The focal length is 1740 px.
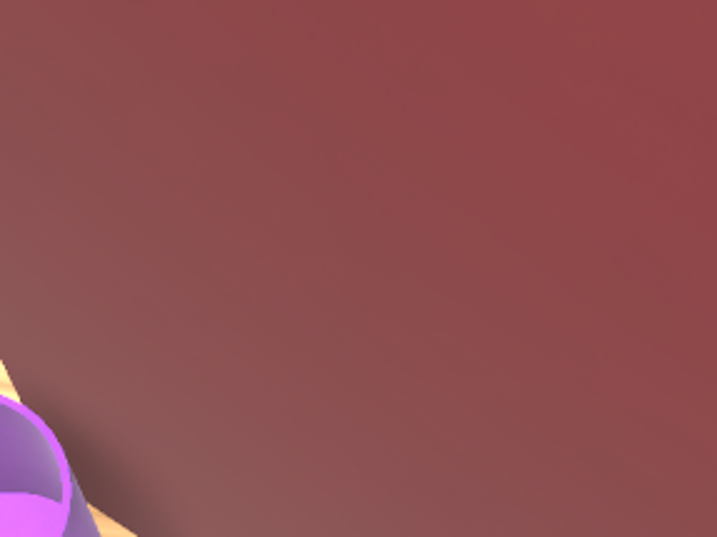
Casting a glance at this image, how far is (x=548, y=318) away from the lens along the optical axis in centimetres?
32.0

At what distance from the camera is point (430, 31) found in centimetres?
26.3

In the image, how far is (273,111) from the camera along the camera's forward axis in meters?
0.32

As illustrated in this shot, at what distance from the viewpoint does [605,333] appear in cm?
31.1
